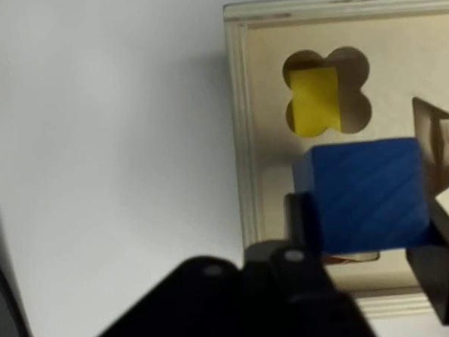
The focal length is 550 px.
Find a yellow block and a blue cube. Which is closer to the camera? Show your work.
Yellow block: at (316, 113), depth ≈ 24.5 cm
Blue cube: at (360, 180), depth ≈ 15.3 cm
Depths: 15.3 < 24.5
Answer: blue cube
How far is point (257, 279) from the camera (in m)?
0.126
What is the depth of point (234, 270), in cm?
12.2
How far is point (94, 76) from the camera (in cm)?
36.9
